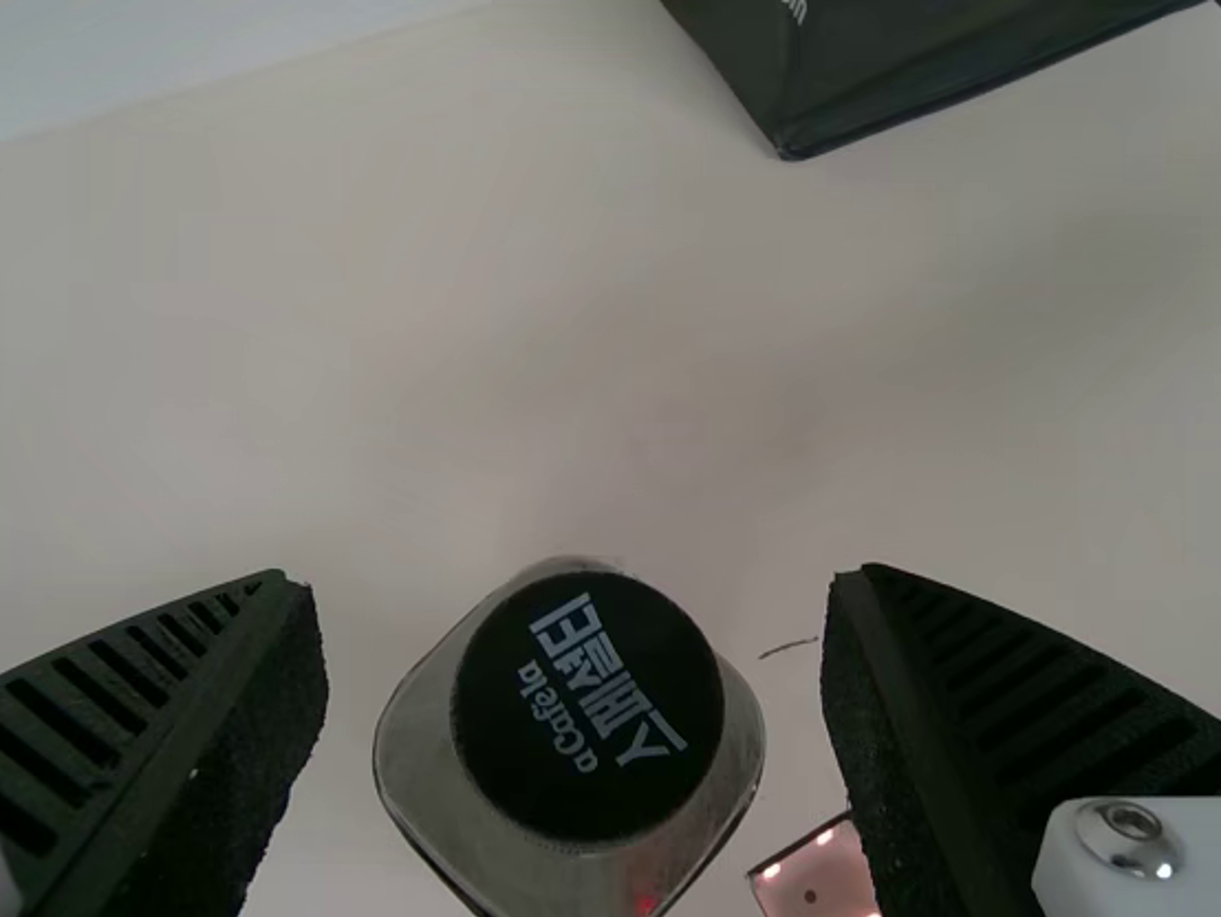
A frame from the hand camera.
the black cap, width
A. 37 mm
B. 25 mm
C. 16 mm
A
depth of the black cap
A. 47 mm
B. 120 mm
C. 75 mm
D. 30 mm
B
